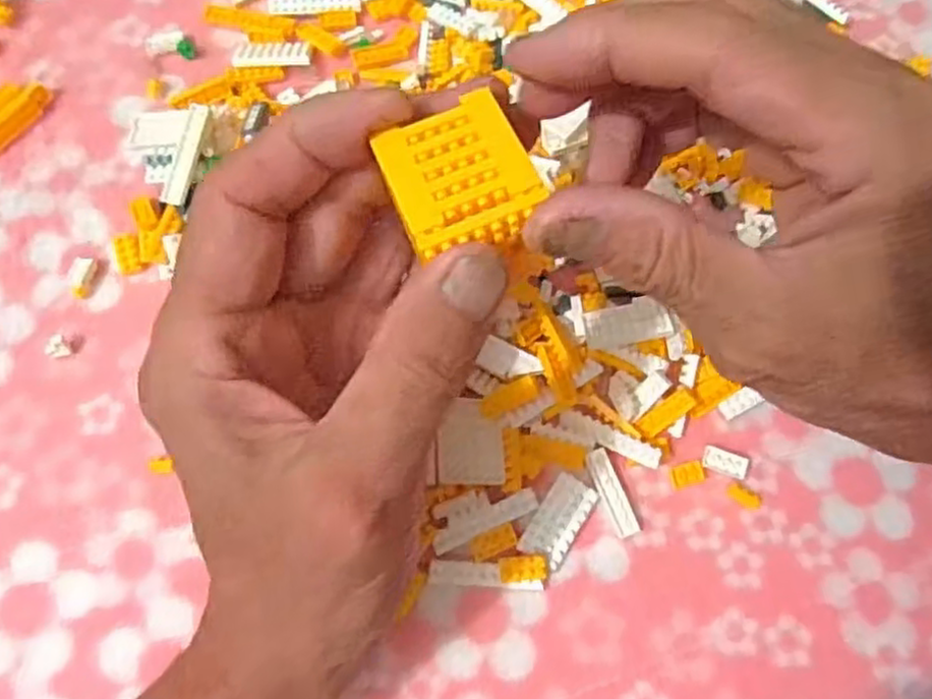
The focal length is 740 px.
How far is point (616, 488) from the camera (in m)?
0.27
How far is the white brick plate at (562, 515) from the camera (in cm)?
26.1
